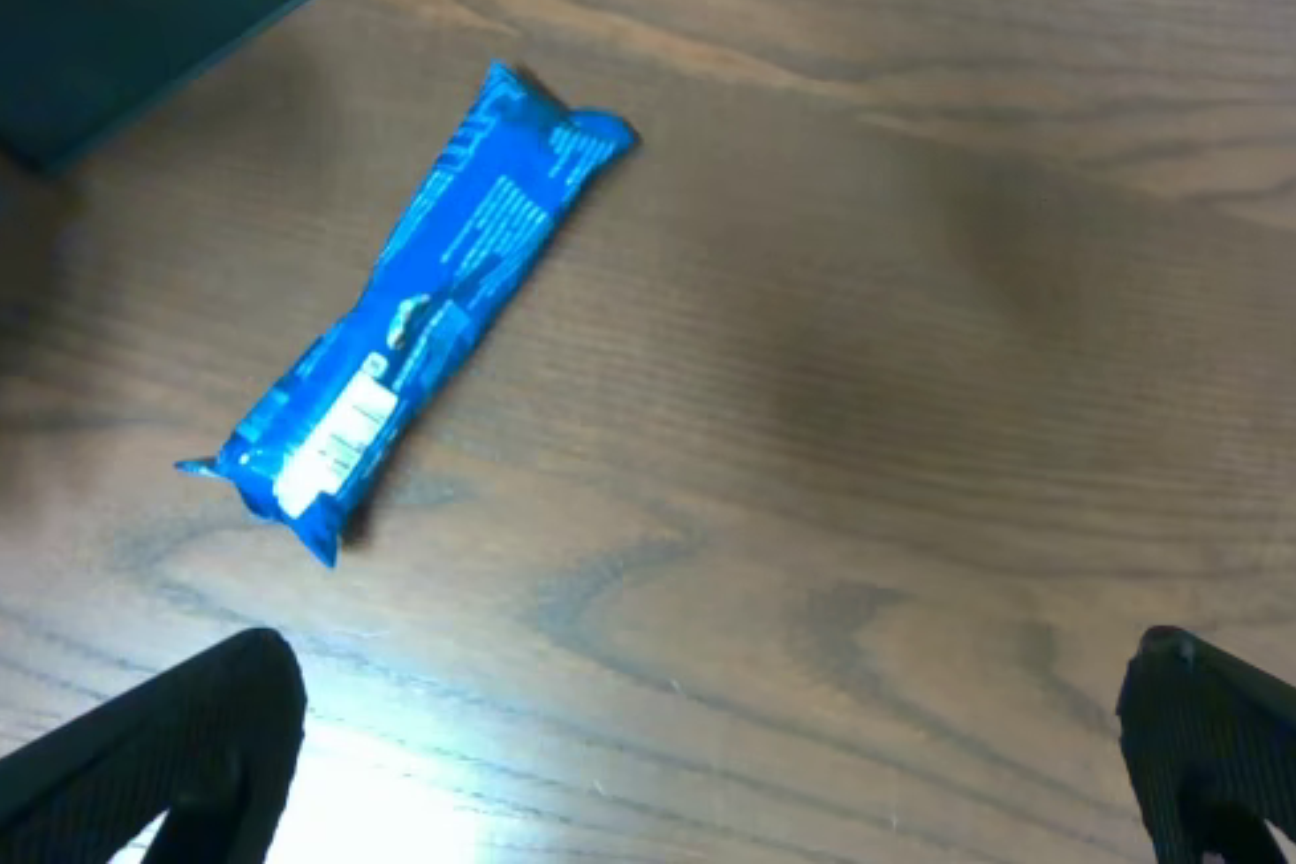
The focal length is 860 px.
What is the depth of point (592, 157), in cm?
29.6
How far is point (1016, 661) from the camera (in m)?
0.307
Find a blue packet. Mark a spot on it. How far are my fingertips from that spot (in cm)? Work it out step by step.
Where the fingertips would meet: at (697, 698), depth ≈ 9.5 cm
Blue packet: at (528, 149), depth ≈ 28.6 cm
Forward = object depth - fingertip depth = 28.6 - 9.5 = 19.1 cm
Right of the fingertips ≈ -5.7 cm
Down from the fingertips ≈ -11.2 cm
Total distance = √(forward² + right² + down²) = √(19.1² + (-5.7)² + (-11.2)²) = 22.9 cm
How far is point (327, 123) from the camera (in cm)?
32.9
